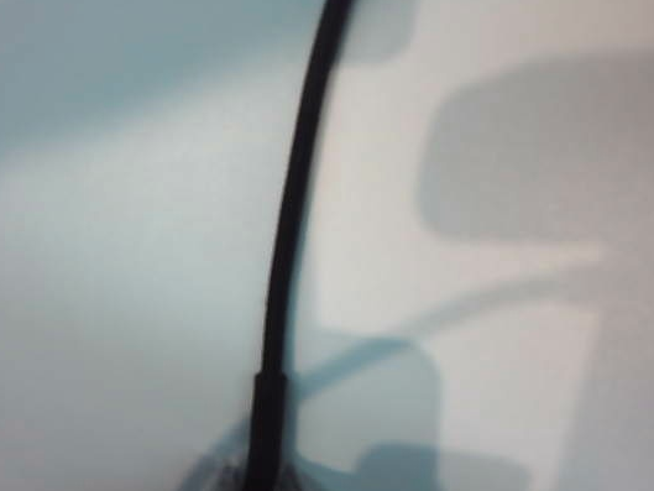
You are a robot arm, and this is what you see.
Measured from the camera, pixel 309,426 is 10 centimeters away.
The distance separating pixel 309,426 and pixel 30,249 is roughly 6 centimeters.
Measured from the camera, pixel 259,200 is 9 centimeters away.
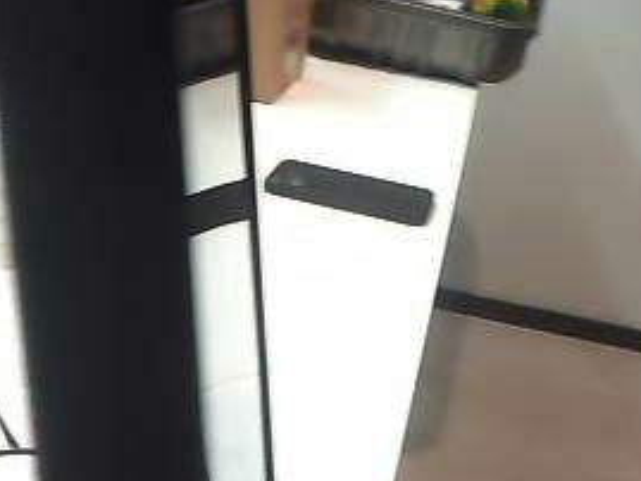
Measured from the camera, pixel 327,163 is 115 centimeters away.
The distance separating pixel 475,267 and pixel 327,163 is roughly 134 centimeters.
Measured from the camera, pixel 337,465 is 67 centimeters away.
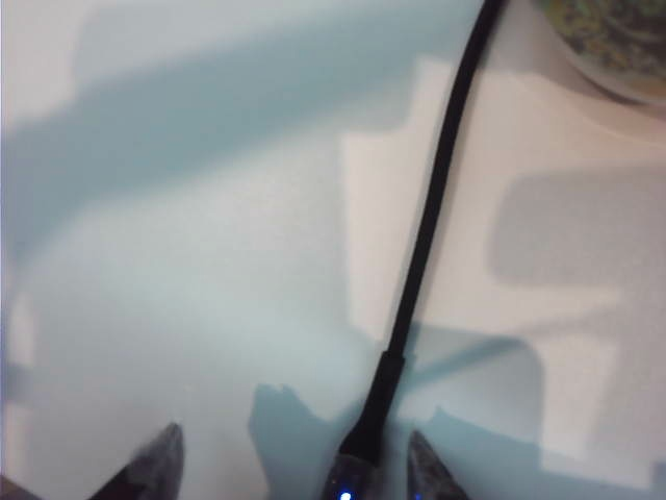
Measured from the camera, pixel 319,203 is 11 centimeters away.
The distance separating pixel 201,331 and pixel 319,203 is roughly 5 centimeters.
Measured from the camera, pixel 152,116 is 12 centimeters away.
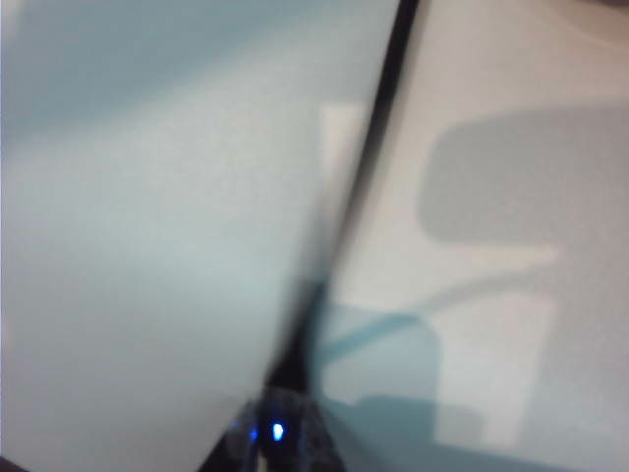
Measured from the camera, pixel 285,300 is 10 centimeters away.
The distance separating pixel 305,205 and pixel 496,352 is roughly 5 centimeters.
Measured from the camera, pixel 96,108 is 10 centimeters away.
